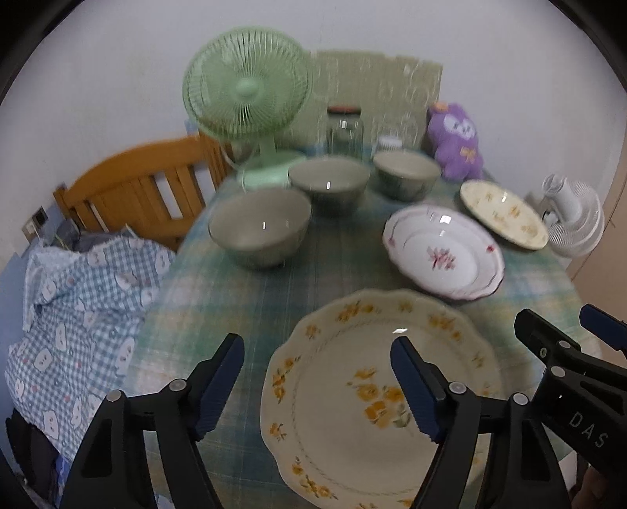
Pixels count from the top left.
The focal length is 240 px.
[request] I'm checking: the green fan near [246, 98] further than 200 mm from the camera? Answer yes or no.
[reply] Yes.
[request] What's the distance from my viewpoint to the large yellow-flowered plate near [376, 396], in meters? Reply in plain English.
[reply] The distance from the camera to the large yellow-flowered plate near [376, 396] is 0.193 m.
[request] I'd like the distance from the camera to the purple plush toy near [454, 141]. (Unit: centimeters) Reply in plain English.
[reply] Seen from the camera, the purple plush toy near [454, 141] lies at a depth of 42.4 cm.
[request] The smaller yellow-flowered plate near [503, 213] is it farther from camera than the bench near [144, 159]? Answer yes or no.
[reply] No.
